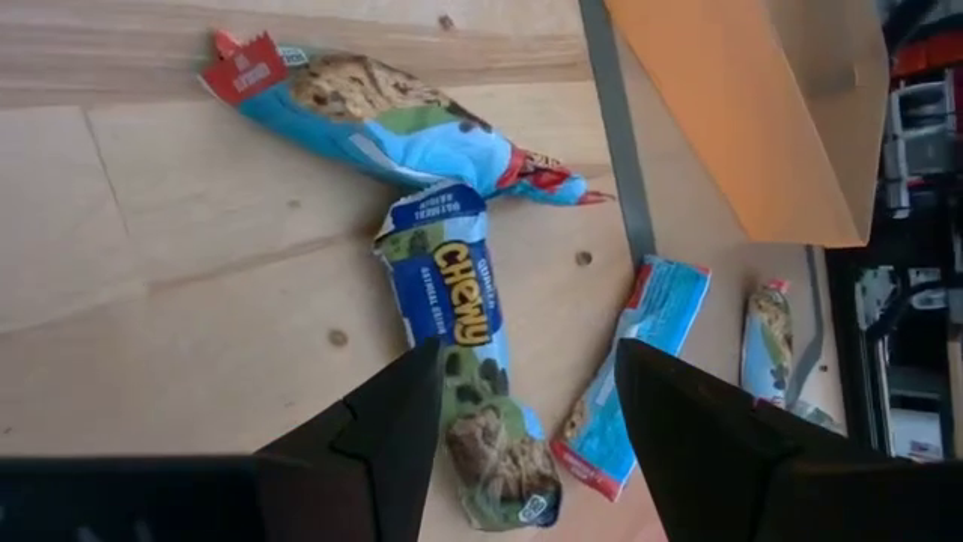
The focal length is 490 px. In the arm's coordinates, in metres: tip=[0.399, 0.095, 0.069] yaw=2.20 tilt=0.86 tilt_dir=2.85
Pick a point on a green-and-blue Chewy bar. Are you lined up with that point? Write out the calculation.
Green-and-blue Chewy bar: pixel (458, 325)
Going straight down, the gripper lands at: (373, 347)
Gap right in the image ≈ 0.016 m
Gap up in the image ≈ 0.007 m
Image right, in the arm's axes = (cos(yaw), sin(yaw)) = (cos(2.20), sin(2.20)) = (-0.589, 0.808)
Image up, in the arm's axes = (-sin(yaw), cos(yaw)) = (-0.808, -0.589)
Move = gap right × image right + gap up × image up = 0.016 × (-0.589, 0.808) + 0.007 × (-0.808, -0.589) = (-0.015, 0.009) m
New position = tip + move = (0.399, 0.095) + (-0.015, 0.009) = (0.384, 0.104) m
Distance to move = √((-0.015)² + 0.009²) = 0.017 m
Lined up (within 0.02 m)? 0.017 < 0.02, so yes
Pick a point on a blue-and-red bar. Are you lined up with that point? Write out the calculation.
Blue-and-red bar: pixel (394, 128)
Going straight down, the gripper lands at: (373, 347)
Gap right in the image ≈ -0.011 m (measured in the arm's xy plane; from this camera angle, the point appears right of the landing spot)
Gap up in the image ≈ 0.063 m
Image right, in the arm's axes = (cos(yaw), sin(yaw)) = (cos(2.20), sin(2.20)) = (-0.589, 0.808)
Image up, in the arm's axes = (-sin(yaw), cos(yaw)) = (-0.808, -0.589)
Move = gap right × image right + gap up × image up = -0.011 × (-0.589, 0.808) + 0.063 × (-0.808, -0.589) = (-0.044, -0.046) m
New position = tip + move = (0.399, 0.095) + (-0.044, -0.046) = (0.355, 0.049) m
Distance to move = √((-0.044)² + (-0.046)²) = 0.064 m
Lined up (within 0.02 m)? 0.064 ≥ 0.02, so no
